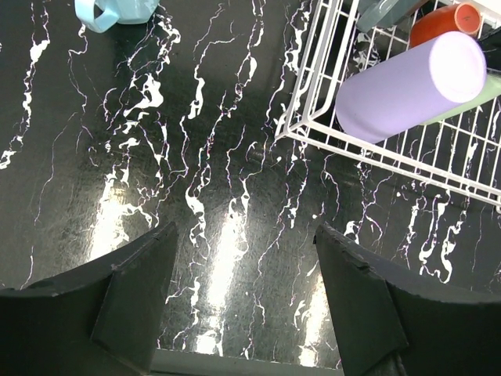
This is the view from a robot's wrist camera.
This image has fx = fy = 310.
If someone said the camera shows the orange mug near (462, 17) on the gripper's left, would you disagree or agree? disagree
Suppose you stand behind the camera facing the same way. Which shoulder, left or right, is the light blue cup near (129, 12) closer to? left
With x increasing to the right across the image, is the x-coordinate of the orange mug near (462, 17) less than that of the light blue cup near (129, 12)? no
